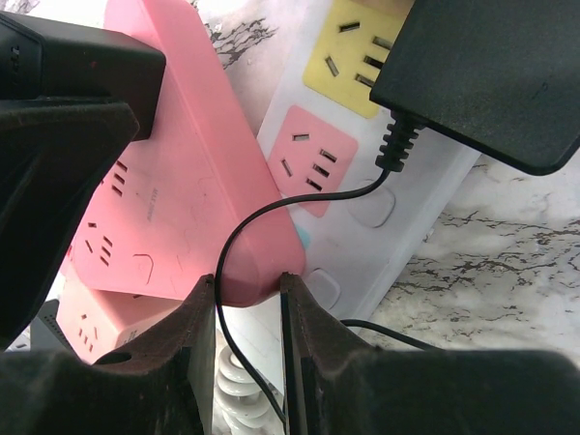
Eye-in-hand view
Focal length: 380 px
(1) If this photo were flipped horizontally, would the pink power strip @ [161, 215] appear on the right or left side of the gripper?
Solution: Right.
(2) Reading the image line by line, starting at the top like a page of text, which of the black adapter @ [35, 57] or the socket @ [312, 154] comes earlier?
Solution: The black adapter.
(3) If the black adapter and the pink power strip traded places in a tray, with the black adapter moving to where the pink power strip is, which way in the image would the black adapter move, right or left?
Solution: Right.
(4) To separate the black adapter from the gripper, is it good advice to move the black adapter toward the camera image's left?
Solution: Yes.
